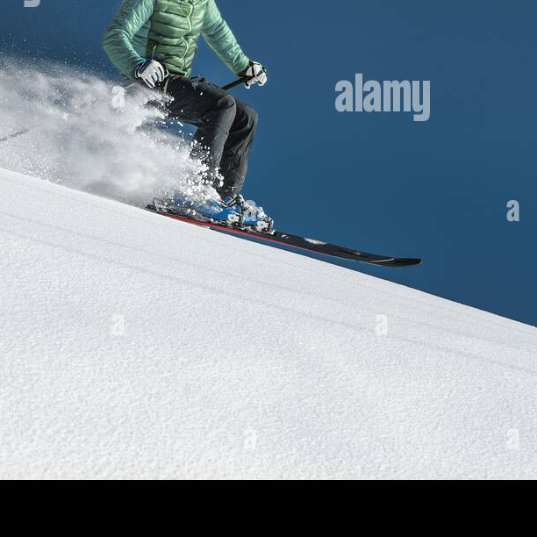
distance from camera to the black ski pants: 13.6 feet
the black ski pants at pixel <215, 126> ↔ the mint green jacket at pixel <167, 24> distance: 1.7 feet
